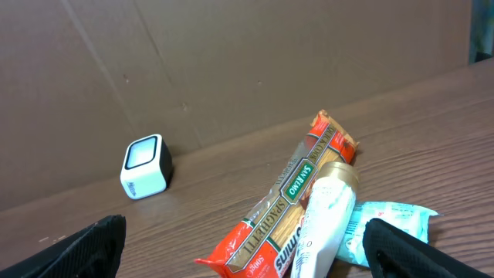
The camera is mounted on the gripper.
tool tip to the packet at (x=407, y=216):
22.7 cm.
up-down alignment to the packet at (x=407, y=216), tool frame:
10.3 cm down.
